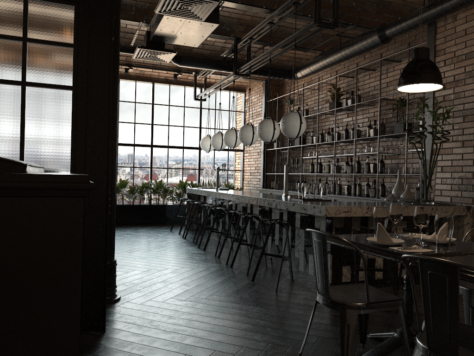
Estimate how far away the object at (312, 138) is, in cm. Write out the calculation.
Endpoints: (312, 131), (311, 144)
True span ~ 26.1 cm
Apparent span = sqrt((312 - 311)**2 + (144 - 131)**2) = 13 px
Focal length ~ 410 px
Distance from the camera = focal length * true span / apparent span = 410 * 26.1 / 13 = 823.2 cm
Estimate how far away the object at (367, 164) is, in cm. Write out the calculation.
Endpoints: (367, 156), (368, 173)
True span ~ 27.5 cm
Apparent span = sqrt((368 - 367)**2 + (173 - 156)**2) = 17 px
Distance from the camera = focal length * true span / apparent span = 410 * 27.5 / 17 = 663.2 cm
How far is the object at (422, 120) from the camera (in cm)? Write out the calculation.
Endpoints: (423, 112), (422, 130)
True span ~ 24.2 cm
Apparent span = sqrt((423 - 422)**2 + (130 - 112)**2) = 18 px
Distance from the camera = focal length * true span / apparent span = 410 * 24.2 / 18 = 551.2 cm
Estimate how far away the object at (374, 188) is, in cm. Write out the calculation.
Endpoints: (374, 179), (374, 198)
True span ~ 28.7 cm
Apparent span = 198 - 179 = 19 px
Distance from the camera = focal length * true span / apparent span = 410 * 28.7 / 19 = 619.3 cm
